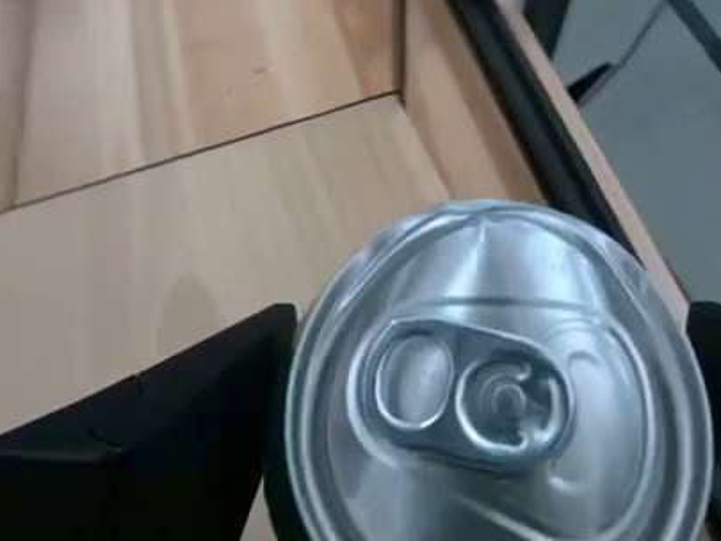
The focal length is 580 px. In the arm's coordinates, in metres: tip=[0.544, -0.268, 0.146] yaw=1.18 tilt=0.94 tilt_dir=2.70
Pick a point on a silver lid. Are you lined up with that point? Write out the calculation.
Silver lid: pixel (494, 372)
Going straight down, the gripper lands at: (501, 323)
Offset right in the image ~ -0.005 m
Offset up in the image ~ -0.018 m
Image right, in the arm's axes = (cos(yaw), sin(yaw)) = (cos(1.18), sin(1.18)) = (0.381, 0.925)
Image up, in the arm's axes = (-sin(yaw), cos(yaw)) = (-0.925, 0.381)
Move = offset right * image right + offset up * image up = -0.005 * (0.381, 0.925) + (-0.018) * (-0.925, 0.381) = (0.015, -0.011) m
Target = tip + move = (0.544, -0.268) + (0.015, -0.011) = (0.559, -0.279) m
Length of the move = sqrt(0.015**2 + (-0.011)**2) = 0.019 m
Lined up (within 0.02 m)? 0.019 < 0.02, so yes
